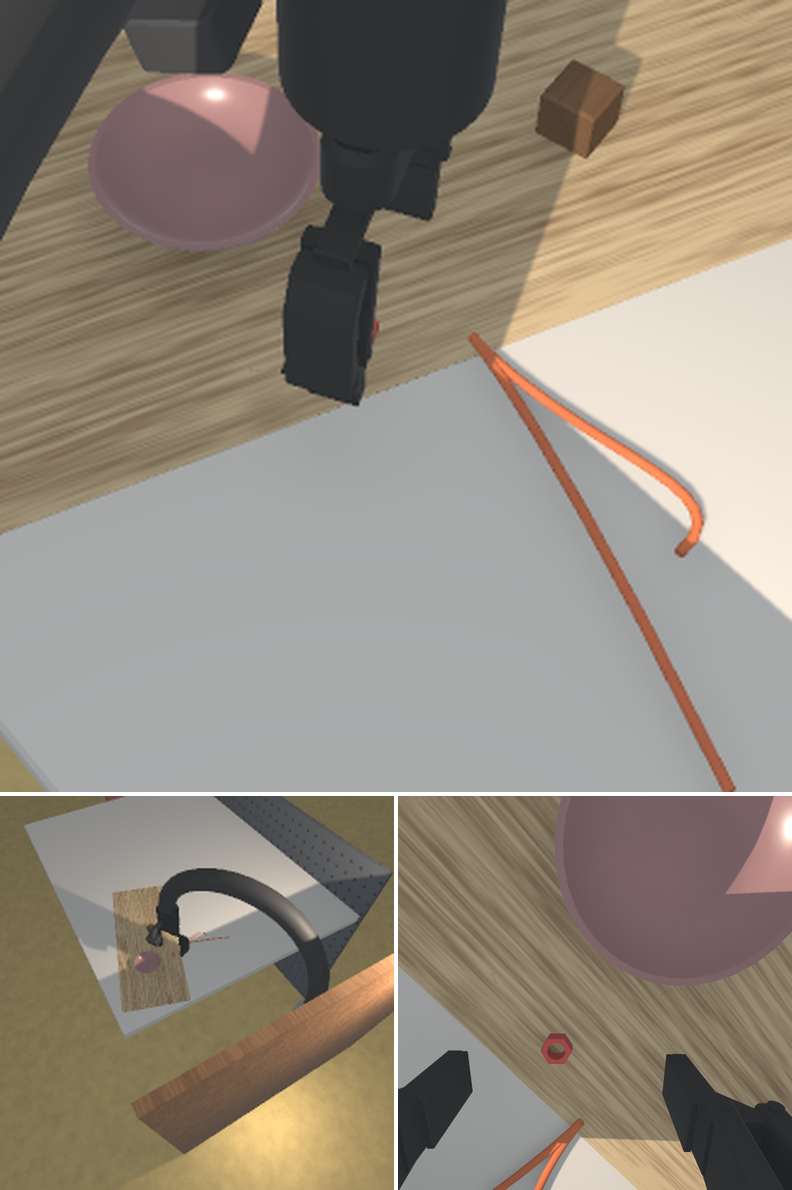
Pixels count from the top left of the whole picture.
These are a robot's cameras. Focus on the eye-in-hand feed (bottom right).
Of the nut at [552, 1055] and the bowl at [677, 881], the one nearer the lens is the bowl.
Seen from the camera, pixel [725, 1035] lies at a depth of 134 mm.
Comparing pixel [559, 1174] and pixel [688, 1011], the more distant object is pixel [559, 1174].
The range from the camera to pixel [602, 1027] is 132 mm.
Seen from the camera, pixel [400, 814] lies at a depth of 108 mm.
